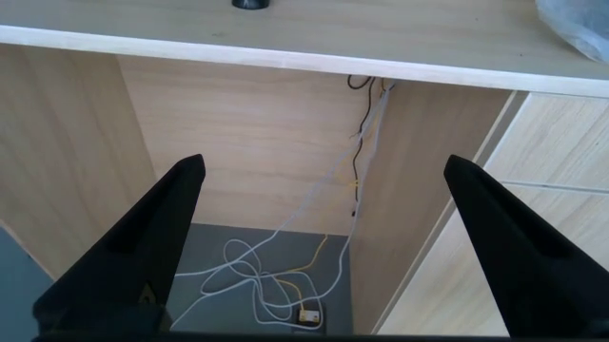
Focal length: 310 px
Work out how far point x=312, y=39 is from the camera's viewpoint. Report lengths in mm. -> About 328 millimeters
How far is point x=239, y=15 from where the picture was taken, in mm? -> About 365 millimeters
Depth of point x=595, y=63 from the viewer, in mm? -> About 333 millimeters
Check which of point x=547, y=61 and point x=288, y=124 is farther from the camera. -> Point x=288, y=124
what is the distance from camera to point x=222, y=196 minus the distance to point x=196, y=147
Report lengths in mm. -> About 153 millimeters
